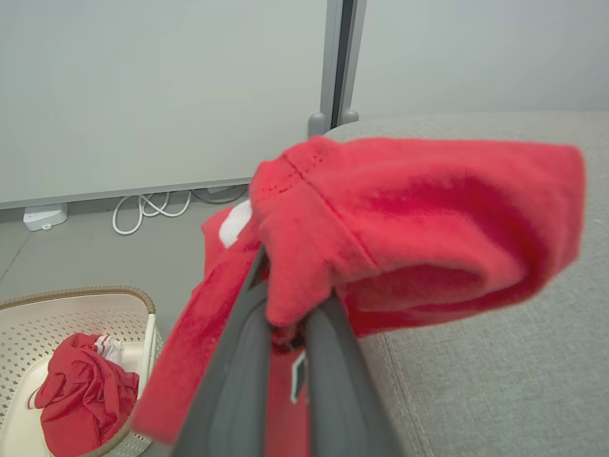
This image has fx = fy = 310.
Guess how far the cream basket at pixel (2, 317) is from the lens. Roughly 17.1 in.
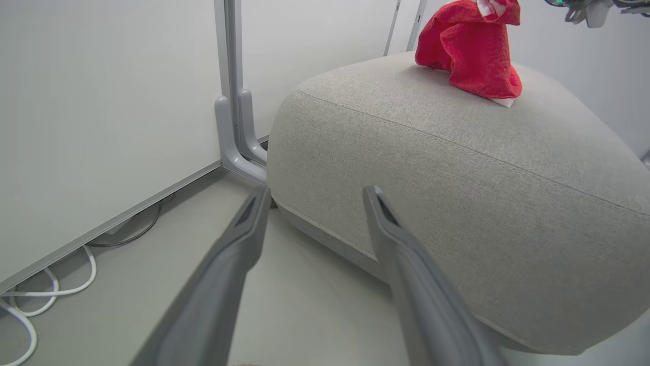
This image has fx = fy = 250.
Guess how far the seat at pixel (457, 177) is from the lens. Roughly 11.3 in.
